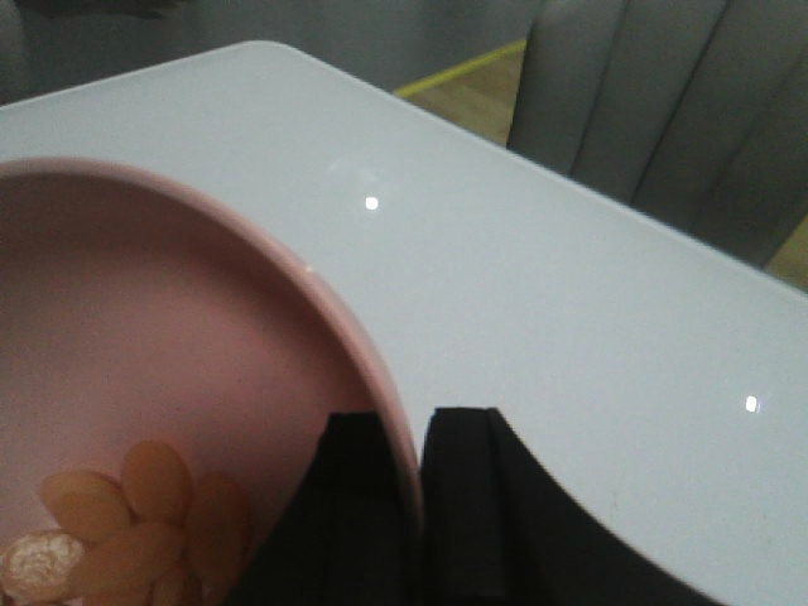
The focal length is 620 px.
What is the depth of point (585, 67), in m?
0.996
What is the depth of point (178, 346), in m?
0.155
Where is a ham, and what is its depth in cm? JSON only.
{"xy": [128, 518], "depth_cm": 15.6}
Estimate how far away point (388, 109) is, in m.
0.699
